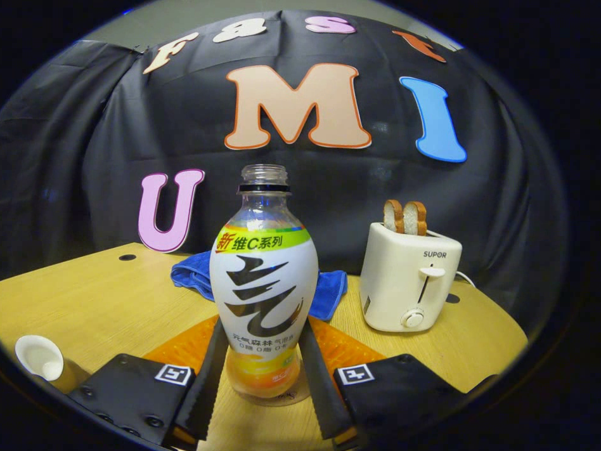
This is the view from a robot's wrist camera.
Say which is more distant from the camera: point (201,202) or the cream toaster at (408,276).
point (201,202)
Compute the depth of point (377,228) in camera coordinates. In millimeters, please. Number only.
371
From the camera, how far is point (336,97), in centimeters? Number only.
43.4
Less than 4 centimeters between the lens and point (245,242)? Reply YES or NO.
NO
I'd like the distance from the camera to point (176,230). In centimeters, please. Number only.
57.6
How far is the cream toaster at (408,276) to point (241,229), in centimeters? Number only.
24.7
